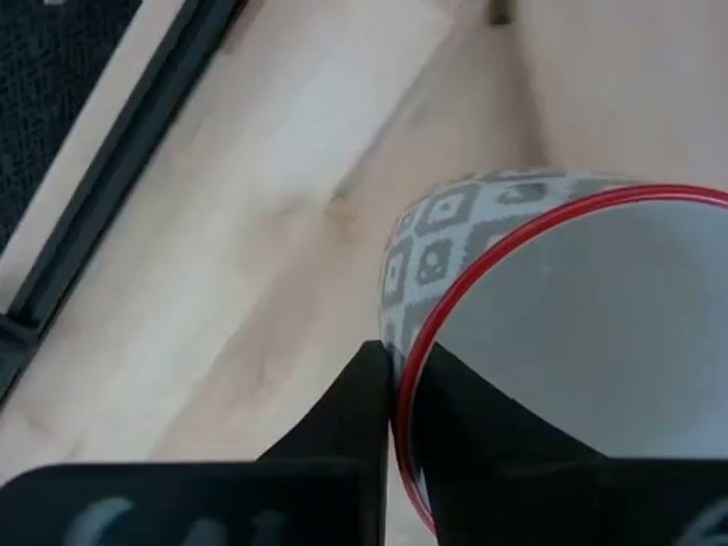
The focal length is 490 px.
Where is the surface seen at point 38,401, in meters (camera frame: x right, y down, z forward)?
(-0.212, 0.083, 0.311)

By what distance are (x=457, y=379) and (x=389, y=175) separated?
0.671 ft

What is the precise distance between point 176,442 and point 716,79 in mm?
355

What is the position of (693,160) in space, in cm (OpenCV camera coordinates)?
(15.3, -5.2, 23.0)

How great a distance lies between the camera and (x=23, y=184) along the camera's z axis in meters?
0.548

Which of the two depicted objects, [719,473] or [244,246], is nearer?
[719,473]

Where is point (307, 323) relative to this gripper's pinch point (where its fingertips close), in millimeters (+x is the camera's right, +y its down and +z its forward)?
(-42, 10, 186)

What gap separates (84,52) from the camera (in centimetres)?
51.2

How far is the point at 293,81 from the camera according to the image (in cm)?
26.4

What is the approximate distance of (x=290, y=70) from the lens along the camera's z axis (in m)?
0.263

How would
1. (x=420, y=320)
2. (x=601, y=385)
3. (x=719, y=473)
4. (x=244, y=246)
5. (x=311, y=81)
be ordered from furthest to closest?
(x=244, y=246) → (x=311, y=81) → (x=601, y=385) → (x=420, y=320) → (x=719, y=473)

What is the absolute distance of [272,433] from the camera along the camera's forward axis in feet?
1.027

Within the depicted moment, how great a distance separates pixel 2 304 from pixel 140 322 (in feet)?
0.259

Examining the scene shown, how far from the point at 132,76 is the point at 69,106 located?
13.80 inches

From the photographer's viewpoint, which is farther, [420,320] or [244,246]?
[244,246]

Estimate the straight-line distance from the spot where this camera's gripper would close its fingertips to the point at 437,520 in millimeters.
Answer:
36

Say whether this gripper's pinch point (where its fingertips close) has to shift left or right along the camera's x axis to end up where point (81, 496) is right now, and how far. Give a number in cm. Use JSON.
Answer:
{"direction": "left", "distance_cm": 2.8}

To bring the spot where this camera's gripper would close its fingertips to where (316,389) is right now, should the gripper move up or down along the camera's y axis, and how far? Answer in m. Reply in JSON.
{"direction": "down", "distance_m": 0.052}

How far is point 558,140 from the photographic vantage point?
0.749ft

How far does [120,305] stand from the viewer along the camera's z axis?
0.294 metres

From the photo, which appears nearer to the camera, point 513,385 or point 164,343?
point 513,385

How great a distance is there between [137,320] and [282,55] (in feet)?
0.583

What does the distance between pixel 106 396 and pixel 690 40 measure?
0.370m

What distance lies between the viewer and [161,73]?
9.81 inches

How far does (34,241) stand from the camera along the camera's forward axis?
0.277 meters

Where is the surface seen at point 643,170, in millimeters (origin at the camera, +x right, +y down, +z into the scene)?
(130, -48, 231)

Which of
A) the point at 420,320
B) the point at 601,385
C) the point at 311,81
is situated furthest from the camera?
the point at 311,81
